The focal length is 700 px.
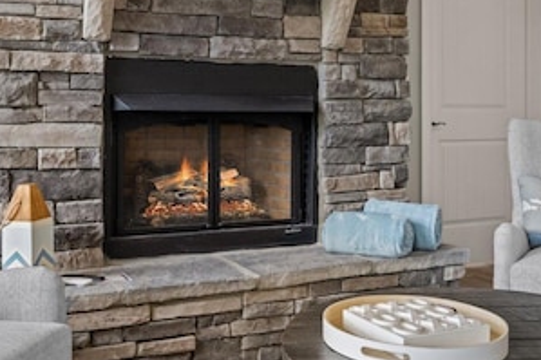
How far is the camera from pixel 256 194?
3.26 meters

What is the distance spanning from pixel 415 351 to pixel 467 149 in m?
3.25

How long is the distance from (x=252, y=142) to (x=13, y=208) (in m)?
1.24

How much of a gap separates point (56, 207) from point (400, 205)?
4.74ft

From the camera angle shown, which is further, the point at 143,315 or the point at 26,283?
the point at 143,315

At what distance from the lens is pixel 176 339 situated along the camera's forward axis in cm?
248

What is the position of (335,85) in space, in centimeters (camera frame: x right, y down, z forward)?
(30, -43, 322)

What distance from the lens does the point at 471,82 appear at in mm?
4437

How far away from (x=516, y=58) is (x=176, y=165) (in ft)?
8.65

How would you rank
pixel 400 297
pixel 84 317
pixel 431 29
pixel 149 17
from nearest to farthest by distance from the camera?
pixel 400 297 → pixel 84 317 → pixel 149 17 → pixel 431 29

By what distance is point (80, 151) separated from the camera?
273cm

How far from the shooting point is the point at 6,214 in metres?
2.32

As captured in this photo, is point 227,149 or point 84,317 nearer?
point 84,317

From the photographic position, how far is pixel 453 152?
14.4 feet

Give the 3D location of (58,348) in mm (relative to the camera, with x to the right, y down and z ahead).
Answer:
(-521, 411, 1730)

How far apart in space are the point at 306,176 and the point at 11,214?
56.2 inches

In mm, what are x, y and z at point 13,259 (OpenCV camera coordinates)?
(-845, 260, 2294)

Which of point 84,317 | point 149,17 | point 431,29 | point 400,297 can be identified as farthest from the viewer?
point 431,29

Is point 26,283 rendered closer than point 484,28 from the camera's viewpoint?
Yes

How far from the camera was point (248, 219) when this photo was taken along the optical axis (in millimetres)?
3195

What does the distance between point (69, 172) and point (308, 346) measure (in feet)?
5.07

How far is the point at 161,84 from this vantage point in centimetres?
289

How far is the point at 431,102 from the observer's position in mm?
4212
